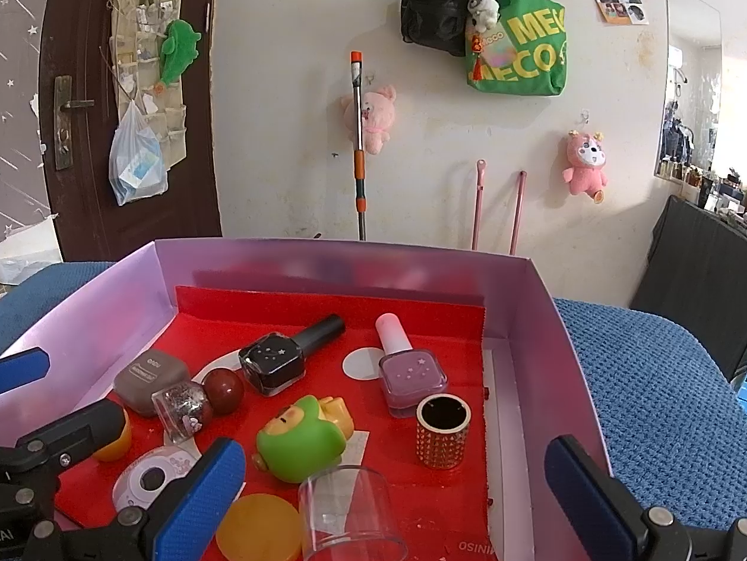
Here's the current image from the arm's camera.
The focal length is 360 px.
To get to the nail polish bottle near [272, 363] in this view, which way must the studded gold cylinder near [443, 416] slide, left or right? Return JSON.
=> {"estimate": "left"}
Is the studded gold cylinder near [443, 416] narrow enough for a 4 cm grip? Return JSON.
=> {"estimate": true}
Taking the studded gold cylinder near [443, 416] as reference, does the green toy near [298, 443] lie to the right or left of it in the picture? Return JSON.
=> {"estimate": "left"}
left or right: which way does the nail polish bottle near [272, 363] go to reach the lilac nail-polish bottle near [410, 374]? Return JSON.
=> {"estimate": "right"}
